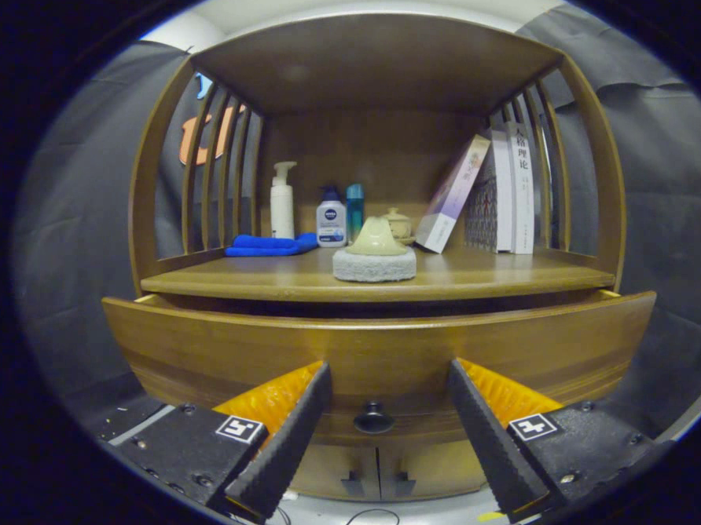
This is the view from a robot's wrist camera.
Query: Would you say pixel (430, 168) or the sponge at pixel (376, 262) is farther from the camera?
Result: Pixel (430, 168).
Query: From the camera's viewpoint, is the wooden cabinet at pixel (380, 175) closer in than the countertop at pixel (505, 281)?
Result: Nope.
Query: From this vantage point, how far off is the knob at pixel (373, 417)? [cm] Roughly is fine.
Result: Approximately 13 centimetres.
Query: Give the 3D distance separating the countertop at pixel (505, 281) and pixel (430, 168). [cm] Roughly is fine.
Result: Approximately 40 centimetres.
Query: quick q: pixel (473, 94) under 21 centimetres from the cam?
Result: Nope.
